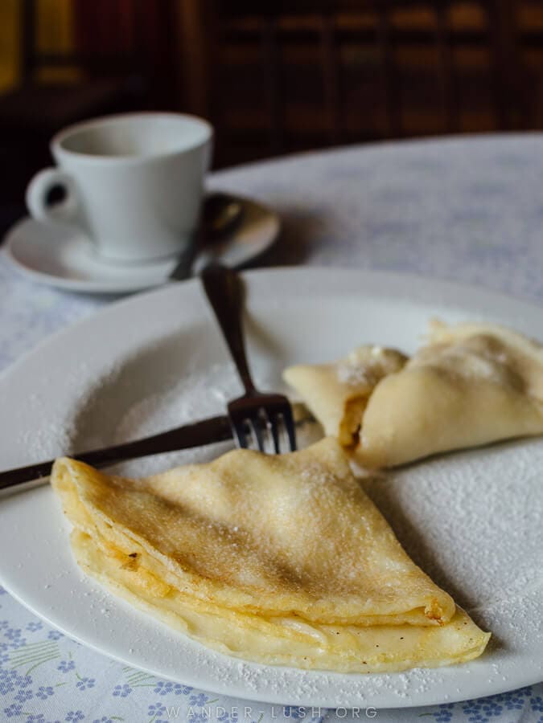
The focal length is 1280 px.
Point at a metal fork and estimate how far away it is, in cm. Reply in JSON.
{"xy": [254, 402], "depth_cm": 53.3}
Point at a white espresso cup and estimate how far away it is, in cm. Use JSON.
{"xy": [128, 183], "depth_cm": 65.8}
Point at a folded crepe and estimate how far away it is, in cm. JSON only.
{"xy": [267, 560], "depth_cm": 44.4}
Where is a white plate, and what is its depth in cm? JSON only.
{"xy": [104, 275], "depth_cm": 66.6}
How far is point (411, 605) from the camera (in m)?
0.42
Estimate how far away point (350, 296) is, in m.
0.61
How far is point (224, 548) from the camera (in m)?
0.45
